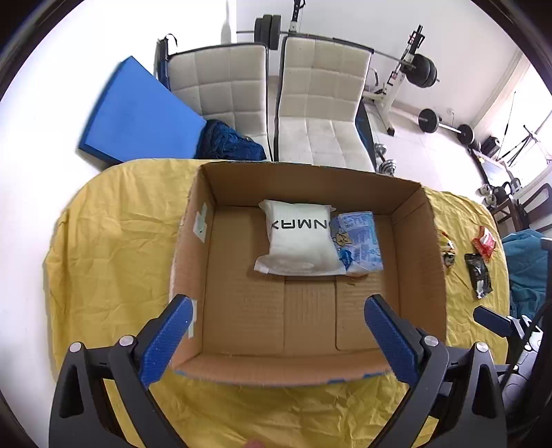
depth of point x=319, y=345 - 28.2 cm.
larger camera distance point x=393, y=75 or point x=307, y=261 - Point x=393, y=75.
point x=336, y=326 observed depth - 29.2 cm.
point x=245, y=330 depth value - 28.3 cm.
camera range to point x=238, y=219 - 34.1 cm.
